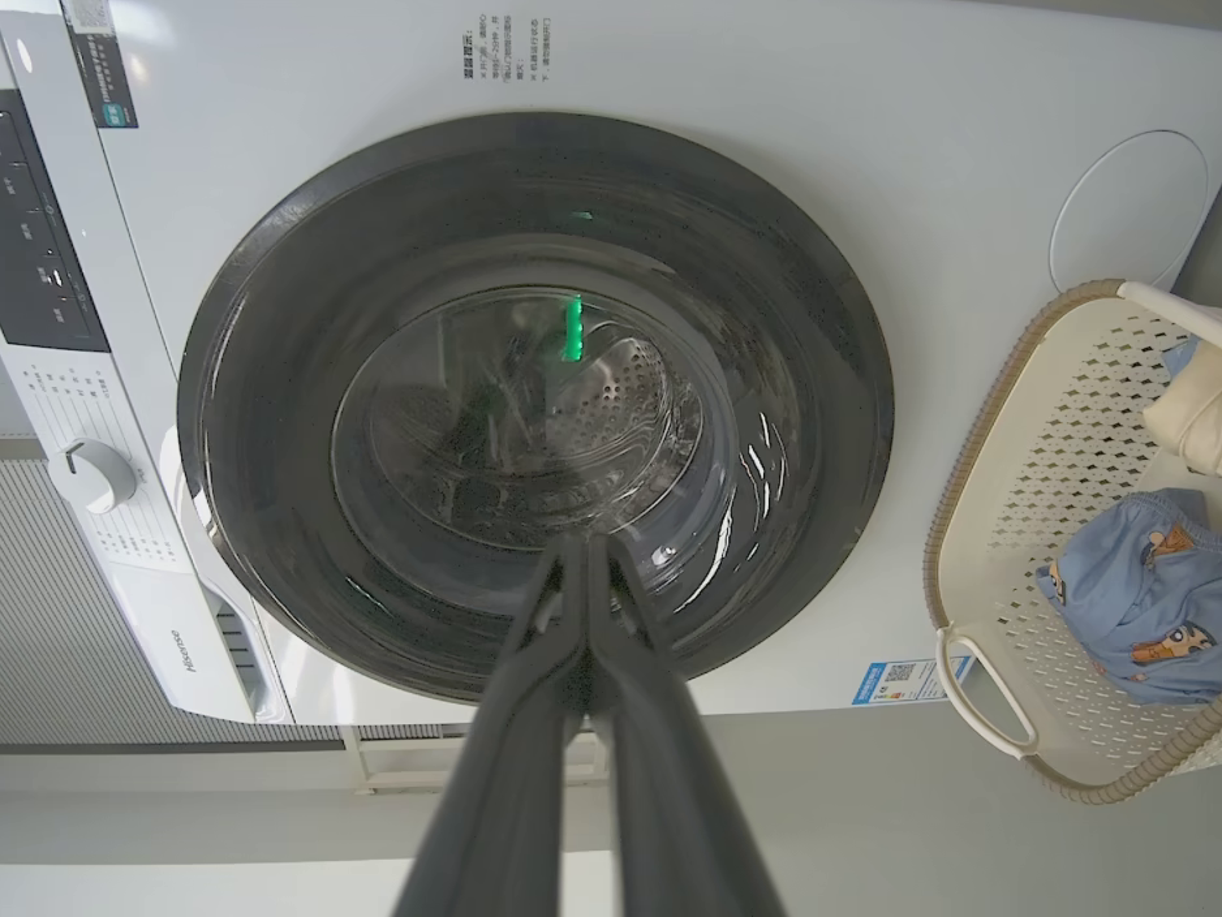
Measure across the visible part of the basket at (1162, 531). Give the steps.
True span ≈ 25.9 cm
Edges: (1162, 292), (1162, 776)
Apparent span = 776 - 292 = 484 px
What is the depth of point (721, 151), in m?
0.359
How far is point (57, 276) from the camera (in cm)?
37.5
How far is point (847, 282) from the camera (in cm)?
36.0
